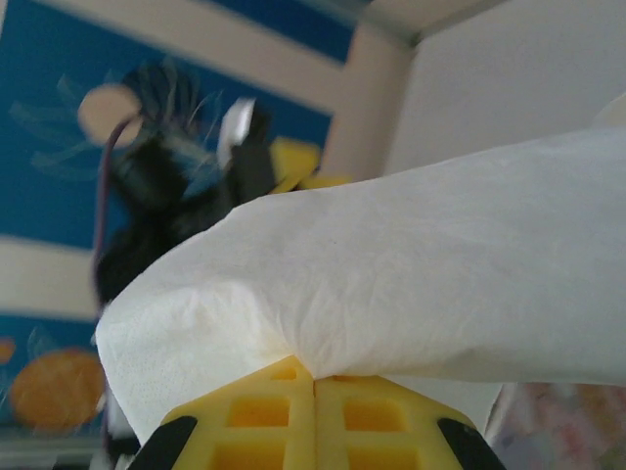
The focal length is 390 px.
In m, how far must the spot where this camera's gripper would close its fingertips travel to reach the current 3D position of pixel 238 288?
0.028

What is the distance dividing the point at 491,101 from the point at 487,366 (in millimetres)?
675

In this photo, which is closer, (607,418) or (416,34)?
(607,418)

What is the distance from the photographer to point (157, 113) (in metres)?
0.726

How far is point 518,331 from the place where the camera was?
0.270ft

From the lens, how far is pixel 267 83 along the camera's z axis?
0.809 meters

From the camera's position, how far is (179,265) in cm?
11.9

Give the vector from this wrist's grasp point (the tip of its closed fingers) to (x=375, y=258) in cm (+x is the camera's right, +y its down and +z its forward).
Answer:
(1.4, -2.8, 0.1)

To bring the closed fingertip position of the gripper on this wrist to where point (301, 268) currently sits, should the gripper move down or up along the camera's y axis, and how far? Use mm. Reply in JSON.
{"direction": "up", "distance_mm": 25}

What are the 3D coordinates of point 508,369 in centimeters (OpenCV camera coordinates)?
(4.4, 3.0, 8.6)

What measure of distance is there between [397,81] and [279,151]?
0.742 m

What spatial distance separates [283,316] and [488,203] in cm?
6.8

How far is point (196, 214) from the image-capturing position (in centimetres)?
39.3

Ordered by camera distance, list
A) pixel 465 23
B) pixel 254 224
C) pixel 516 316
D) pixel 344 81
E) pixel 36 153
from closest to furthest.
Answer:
pixel 516 316 → pixel 254 224 → pixel 36 153 → pixel 465 23 → pixel 344 81

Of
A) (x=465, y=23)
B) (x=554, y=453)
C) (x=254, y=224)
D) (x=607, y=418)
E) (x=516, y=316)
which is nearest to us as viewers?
(x=516, y=316)

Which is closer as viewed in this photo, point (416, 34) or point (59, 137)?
point (59, 137)

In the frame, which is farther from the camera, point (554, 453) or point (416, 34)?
point (416, 34)

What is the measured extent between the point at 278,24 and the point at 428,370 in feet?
2.832

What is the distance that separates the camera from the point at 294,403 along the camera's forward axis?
68 mm

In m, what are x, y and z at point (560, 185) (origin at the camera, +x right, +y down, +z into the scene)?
(0.072, -0.014, 0.110)

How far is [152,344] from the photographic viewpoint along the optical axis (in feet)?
0.384

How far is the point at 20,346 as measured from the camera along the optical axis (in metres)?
0.682

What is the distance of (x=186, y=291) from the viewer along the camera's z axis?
10.7 cm

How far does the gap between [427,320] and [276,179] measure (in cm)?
24.6

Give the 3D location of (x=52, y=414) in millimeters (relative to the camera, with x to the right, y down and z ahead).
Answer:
(-487, 338, 717)

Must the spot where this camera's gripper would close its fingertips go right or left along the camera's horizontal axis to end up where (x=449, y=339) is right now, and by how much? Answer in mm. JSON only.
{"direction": "right", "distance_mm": 28}

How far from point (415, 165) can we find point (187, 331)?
74.7cm
